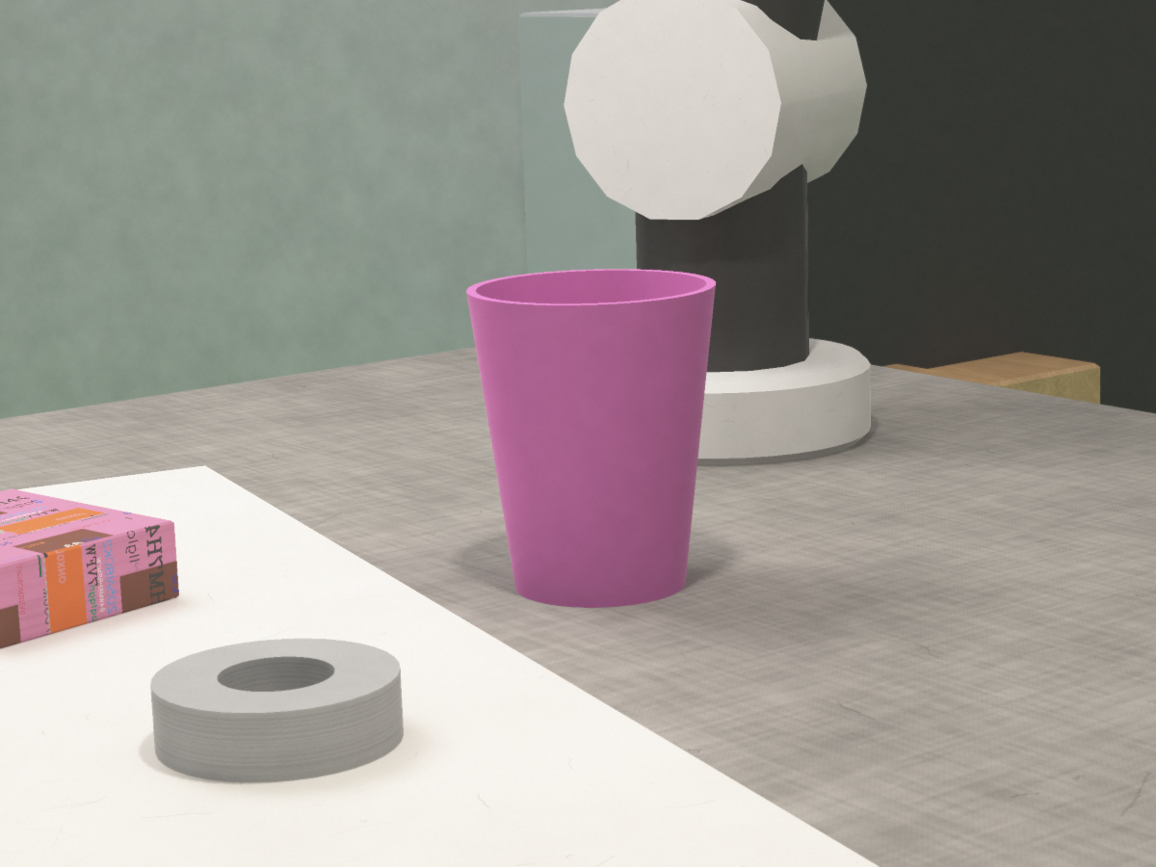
When the point at <754, 143> and the cup at pixel <595, 426> are compared by camera distance, the farther is the point at <754, 143>.
The camera is separated from the point at <749, 111> by 37.5 in.
Depth comparison of the point at <570, 37> and the point at <531, 496>: the farther is the point at <570, 37>.
Seen from the camera, the point at <51, 221> lies at a depth of 131.3 in.
The distance between the lens and the point at <392, 646> is 29.3 in.
The point at <662, 294> has a depth from the camera of 32.2 in.
